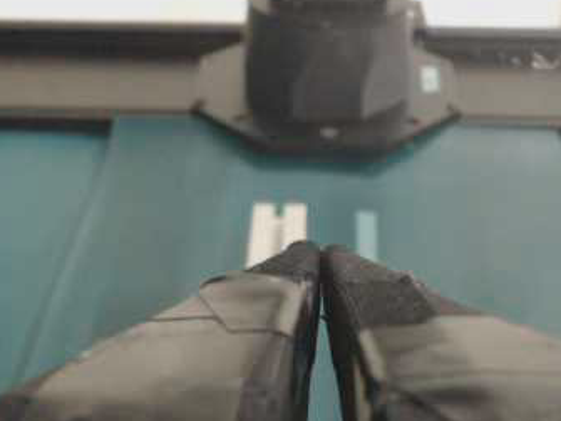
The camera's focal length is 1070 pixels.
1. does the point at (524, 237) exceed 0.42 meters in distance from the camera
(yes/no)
yes
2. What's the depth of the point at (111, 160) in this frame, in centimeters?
68.6 centimeters
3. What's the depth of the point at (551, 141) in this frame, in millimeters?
710 millimeters
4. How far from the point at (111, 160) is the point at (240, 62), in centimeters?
14.0 centimeters
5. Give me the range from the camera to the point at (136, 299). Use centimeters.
56.9 centimeters
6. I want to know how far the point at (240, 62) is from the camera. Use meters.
0.774 meters
